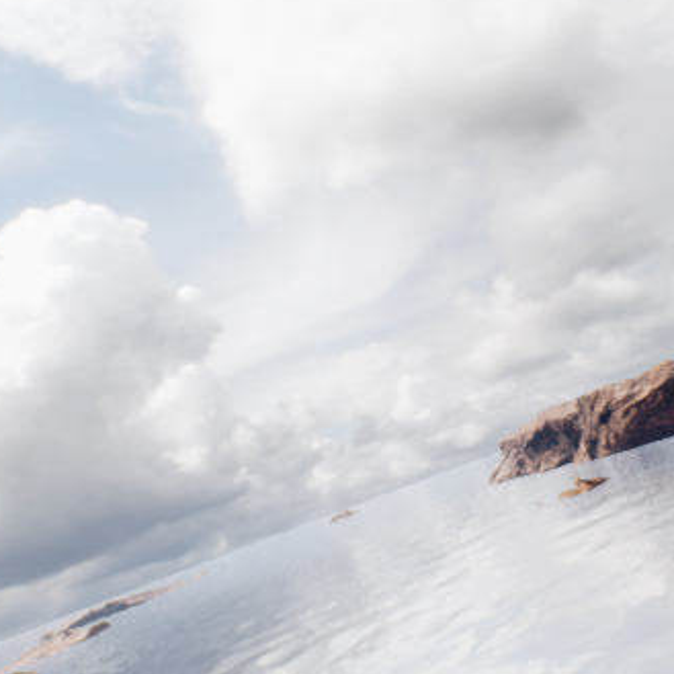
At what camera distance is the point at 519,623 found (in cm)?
4948

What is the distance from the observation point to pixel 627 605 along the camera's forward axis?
43.2 m

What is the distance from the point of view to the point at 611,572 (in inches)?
2076

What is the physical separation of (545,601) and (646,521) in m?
20.7

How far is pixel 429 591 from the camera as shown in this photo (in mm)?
75386

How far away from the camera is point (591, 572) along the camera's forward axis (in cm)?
5529

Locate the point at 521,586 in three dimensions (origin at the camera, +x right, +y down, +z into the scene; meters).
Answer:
(17.88, 23.69, 60.20)

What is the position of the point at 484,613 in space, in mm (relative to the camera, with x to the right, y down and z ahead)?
(13362, 24263, 56249)

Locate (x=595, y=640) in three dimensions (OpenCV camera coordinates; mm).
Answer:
(16614, 19270, 39706)

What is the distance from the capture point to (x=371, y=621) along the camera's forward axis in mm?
71517

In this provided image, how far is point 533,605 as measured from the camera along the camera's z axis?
52.7 meters

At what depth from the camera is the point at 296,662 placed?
66.8 metres

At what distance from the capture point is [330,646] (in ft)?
222

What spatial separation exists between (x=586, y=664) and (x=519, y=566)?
109ft
